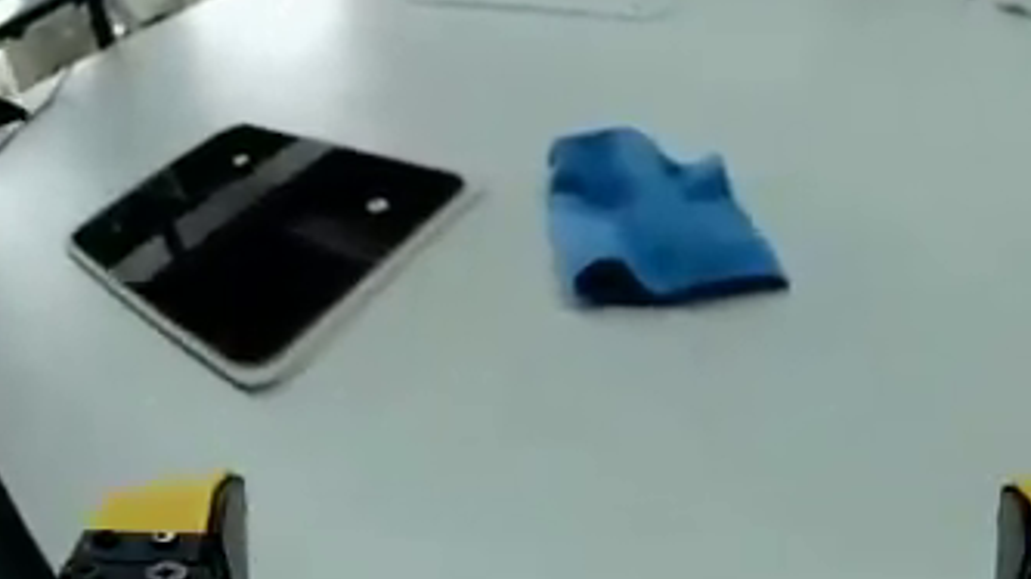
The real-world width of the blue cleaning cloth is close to 3.3 inches.
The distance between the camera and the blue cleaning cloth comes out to 10.7 inches.
